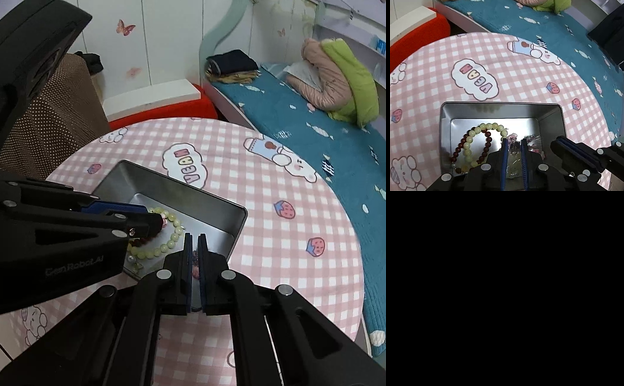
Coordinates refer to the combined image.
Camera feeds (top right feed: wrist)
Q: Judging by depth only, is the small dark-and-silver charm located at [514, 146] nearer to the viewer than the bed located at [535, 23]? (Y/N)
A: Y
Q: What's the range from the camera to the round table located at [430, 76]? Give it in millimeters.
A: 195 mm
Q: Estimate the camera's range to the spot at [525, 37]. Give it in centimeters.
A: 74 cm
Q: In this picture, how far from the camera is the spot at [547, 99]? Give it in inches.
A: 9 in
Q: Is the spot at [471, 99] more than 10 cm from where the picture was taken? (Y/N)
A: Y
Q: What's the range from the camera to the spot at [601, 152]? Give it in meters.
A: 0.09 m
